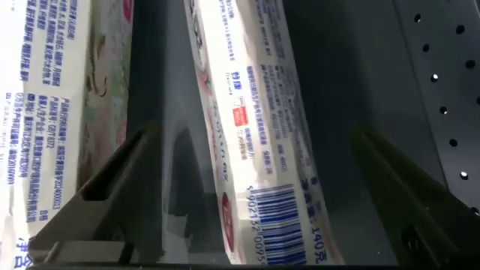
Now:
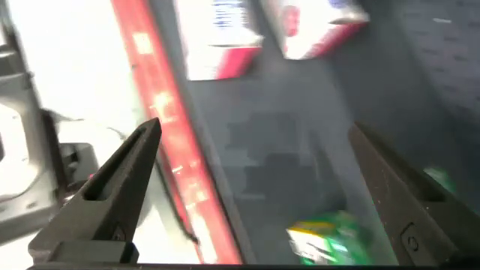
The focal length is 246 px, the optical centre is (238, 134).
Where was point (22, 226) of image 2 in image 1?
out of view
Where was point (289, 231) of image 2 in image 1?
out of view
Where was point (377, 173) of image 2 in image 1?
on the gripper
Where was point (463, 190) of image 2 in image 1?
out of view
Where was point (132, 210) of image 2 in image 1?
on the gripper
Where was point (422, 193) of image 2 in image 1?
on the gripper
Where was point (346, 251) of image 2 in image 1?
out of view
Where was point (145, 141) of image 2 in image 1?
on the gripper
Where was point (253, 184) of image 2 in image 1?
out of view
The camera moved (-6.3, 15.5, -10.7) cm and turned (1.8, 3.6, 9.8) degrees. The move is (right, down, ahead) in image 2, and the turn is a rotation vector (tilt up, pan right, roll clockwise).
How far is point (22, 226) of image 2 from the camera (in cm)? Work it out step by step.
Match in image 1: out of view, so can't triangulate
Depth by eye ≈ 31.5 cm
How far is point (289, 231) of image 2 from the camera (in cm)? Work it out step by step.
Match in image 1: out of view, so can't triangulate
Depth by eye ≈ 22.8 cm
